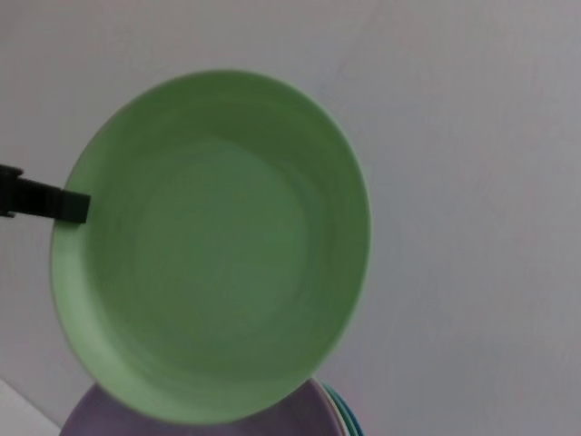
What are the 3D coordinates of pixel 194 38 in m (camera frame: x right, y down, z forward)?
(-0.126, -0.223, 0.684)

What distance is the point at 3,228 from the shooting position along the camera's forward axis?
2.184ft

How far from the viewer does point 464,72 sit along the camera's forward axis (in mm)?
639

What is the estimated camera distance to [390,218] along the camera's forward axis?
0.60 meters

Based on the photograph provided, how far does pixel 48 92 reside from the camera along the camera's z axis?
2.299 ft

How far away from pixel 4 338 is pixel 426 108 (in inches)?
21.67

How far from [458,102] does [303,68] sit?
0.19 metres

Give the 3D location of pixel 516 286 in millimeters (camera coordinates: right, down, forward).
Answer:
(220, 67, 554)

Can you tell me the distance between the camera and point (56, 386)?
0.60 m

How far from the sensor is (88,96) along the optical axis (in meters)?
0.69

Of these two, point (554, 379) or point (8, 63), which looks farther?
point (8, 63)

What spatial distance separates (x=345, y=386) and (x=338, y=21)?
0.42 m

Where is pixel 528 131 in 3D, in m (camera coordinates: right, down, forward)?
(0.252, -0.096, 0.603)

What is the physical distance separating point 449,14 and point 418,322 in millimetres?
358

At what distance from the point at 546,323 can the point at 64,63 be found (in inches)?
25.14

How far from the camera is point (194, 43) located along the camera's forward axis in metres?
0.68

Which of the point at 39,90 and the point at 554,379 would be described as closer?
the point at 554,379

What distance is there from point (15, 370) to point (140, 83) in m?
0.36

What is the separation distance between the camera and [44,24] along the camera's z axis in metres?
0.71

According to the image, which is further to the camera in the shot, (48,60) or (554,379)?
(48,60)

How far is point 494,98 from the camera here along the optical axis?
0.62 m
